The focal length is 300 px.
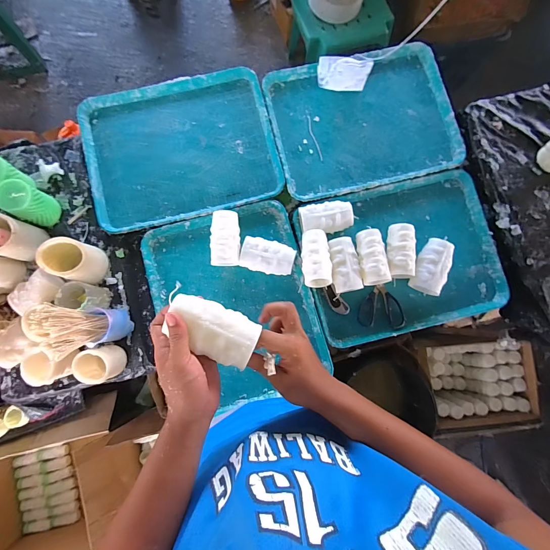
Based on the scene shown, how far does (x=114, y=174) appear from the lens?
727 millimetres

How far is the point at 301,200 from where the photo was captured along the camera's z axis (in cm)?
72.1

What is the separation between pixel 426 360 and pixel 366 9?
135.1 centimetres

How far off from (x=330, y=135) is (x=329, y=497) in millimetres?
731

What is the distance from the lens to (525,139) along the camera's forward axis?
0.720 meters

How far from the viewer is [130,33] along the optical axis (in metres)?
1.549

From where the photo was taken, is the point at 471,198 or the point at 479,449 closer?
the point at 471,198

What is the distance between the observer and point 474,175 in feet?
2.378

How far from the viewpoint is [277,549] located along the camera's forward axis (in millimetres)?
243

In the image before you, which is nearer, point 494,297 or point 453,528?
point 453,528

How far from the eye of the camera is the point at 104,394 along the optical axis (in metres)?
1.163

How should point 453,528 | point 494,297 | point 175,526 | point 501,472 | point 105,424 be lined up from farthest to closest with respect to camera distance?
point 501,472 → point 105,424 → point 494,297 → point 175,526 → point 453,528

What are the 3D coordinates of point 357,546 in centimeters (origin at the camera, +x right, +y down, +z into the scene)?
(7.1, 23.3, 26.1)

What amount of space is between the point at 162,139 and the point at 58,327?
0.476 meters

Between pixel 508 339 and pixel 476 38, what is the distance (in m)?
1.268

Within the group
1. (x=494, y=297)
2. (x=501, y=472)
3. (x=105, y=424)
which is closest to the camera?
(x=494, y=297)

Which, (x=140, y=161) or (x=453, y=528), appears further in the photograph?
(x=140, y=161)

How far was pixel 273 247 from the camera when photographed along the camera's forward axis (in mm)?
677

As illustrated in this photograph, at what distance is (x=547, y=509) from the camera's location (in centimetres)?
126.3

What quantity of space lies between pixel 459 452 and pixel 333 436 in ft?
4.201

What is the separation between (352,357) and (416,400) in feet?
0.891

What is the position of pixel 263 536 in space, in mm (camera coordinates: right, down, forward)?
(-9, 215, 251)

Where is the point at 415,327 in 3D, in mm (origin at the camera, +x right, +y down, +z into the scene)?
(318, 118, 690)
